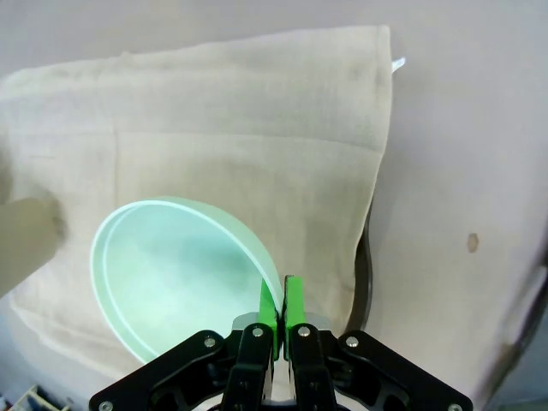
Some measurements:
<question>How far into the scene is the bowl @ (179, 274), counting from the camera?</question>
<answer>I'd estimate 16.4 centimeters.</answer>
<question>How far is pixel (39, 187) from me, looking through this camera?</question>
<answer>25.6 centimeters from the camera.</answer>
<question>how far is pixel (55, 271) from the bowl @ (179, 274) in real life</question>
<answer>It comes to 23.0 centimeters.</answer>
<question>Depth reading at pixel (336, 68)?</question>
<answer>The depth is 18.8 centimeters.</answer>
